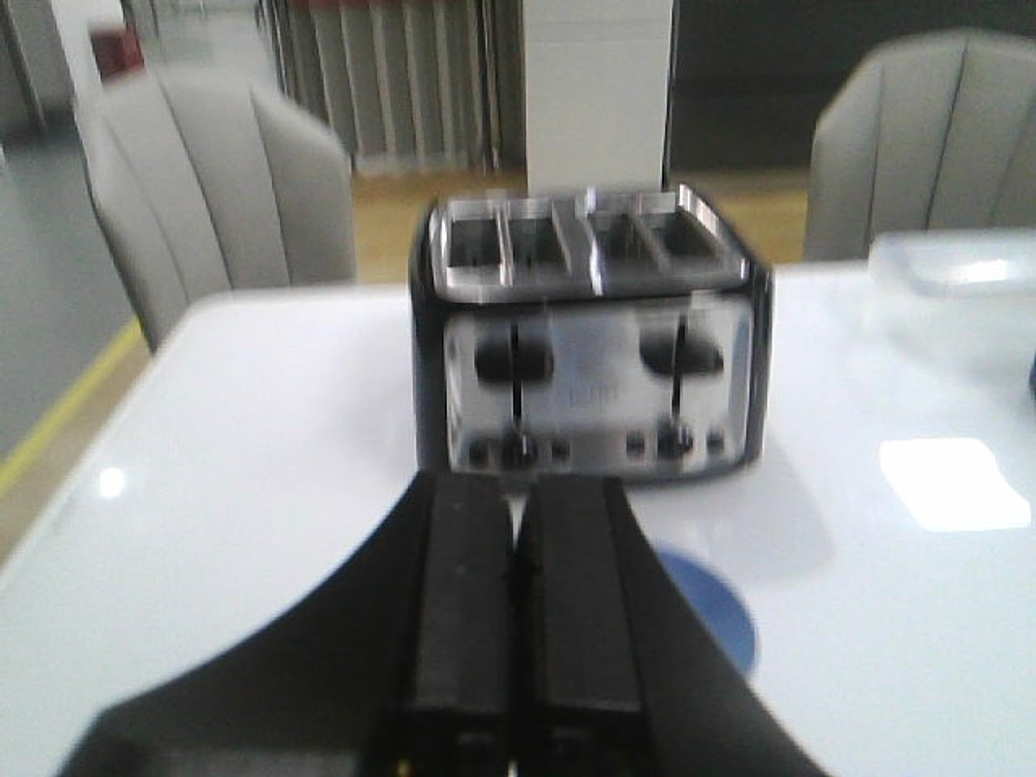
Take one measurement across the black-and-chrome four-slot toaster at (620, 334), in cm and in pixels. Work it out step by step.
Physical size ≈ 24.3 cm
Opposite edges: (414, 342), (768, 330)
Size in the image = √((768 − 414)² + (342 − 330)²) = 354 px
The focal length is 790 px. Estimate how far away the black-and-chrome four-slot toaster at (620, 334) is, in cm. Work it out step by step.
Distance = focal length × physical size / size in the image = 790 × 24.3 / 354 = 54.2 cm
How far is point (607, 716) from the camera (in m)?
0.07
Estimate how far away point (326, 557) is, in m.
0.56
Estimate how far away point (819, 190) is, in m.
1.68
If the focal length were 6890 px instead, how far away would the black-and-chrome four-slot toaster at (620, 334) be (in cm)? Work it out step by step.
Distance = focal length × physical size / size in the image = 6890 × 24.3 / 354 = 473.0 cm
